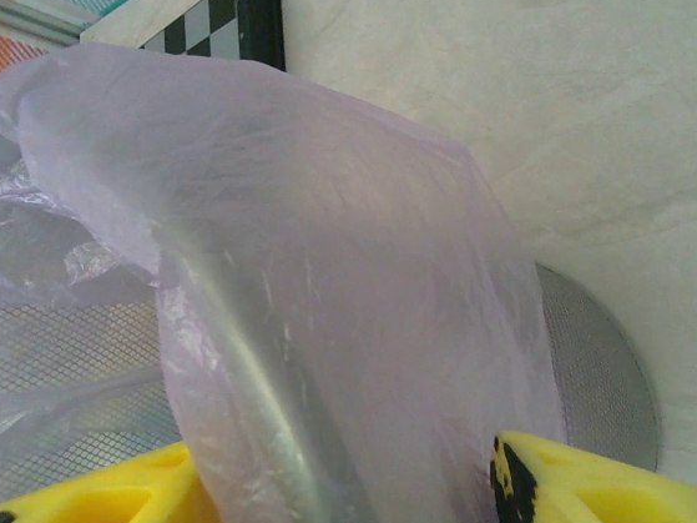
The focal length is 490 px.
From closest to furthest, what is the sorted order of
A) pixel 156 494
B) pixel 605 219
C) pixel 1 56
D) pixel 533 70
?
pixel 156 494, pixel 605 219, pixel 533 70, pixel 1 56

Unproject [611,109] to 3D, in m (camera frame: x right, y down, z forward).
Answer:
(0.158, -0.091, 0.292)

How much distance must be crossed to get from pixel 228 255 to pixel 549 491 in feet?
0.192

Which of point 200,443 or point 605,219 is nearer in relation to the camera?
point 200,443

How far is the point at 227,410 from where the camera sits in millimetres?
71

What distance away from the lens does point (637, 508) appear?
0.223ft

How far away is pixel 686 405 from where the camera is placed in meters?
0.264

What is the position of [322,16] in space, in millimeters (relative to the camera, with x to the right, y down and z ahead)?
(-23, -218, 441)

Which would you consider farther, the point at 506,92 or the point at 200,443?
the point at 506,92

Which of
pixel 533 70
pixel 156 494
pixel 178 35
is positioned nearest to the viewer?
pixel 156 494

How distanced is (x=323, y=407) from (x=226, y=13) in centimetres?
47.6

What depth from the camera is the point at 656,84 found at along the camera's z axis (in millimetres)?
277

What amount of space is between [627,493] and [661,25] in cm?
30.1

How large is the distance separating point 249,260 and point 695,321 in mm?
277

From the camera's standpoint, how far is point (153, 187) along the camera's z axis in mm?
87

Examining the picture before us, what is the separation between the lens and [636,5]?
11.22 inches

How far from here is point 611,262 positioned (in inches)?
11.39

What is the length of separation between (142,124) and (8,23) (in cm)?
83.7

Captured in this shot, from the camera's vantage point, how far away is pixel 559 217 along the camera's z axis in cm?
30.9

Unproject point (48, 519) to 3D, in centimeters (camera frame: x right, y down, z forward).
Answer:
(-3.9, 3.3, 6.2)

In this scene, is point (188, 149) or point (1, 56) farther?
point (1, 56)

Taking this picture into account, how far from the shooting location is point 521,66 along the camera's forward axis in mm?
327

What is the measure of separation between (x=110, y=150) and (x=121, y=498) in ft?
0.203
